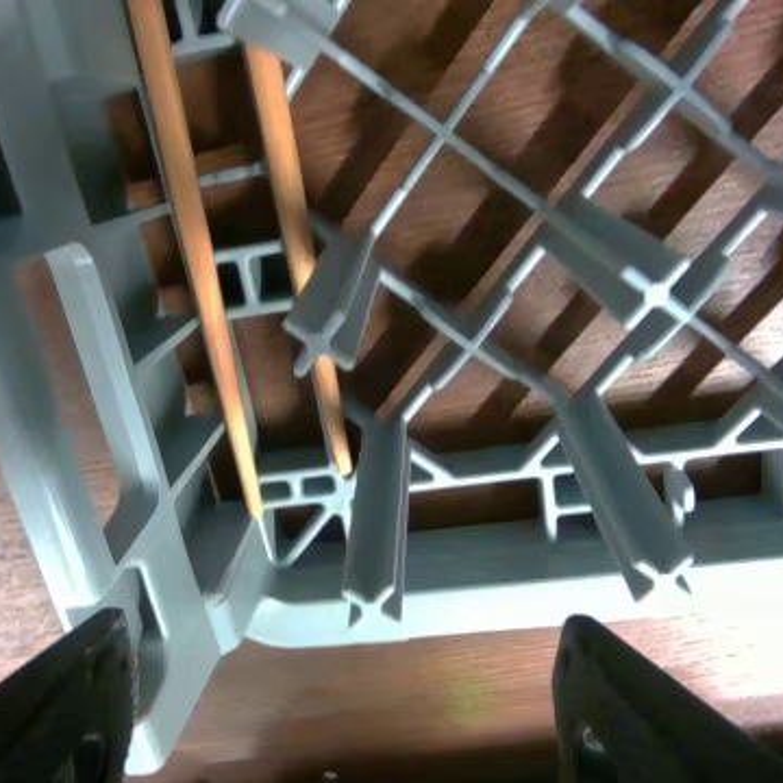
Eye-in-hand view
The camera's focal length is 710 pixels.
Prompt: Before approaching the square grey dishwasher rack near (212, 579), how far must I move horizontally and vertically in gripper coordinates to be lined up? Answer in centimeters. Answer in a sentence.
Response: To line the gripper up with the square grey dishwasher rack near (212, 579) in its own frame, it should move 3.2 cm to the left and 5.2 cm down.

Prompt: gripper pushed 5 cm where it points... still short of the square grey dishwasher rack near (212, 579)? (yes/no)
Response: Yes.

